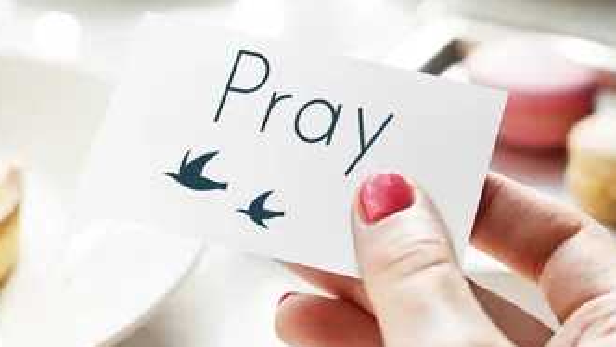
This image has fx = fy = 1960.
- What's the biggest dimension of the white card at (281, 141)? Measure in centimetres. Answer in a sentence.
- Taking its longest dimension, the white card at (281, 141) measures about 10.0 centimeters.
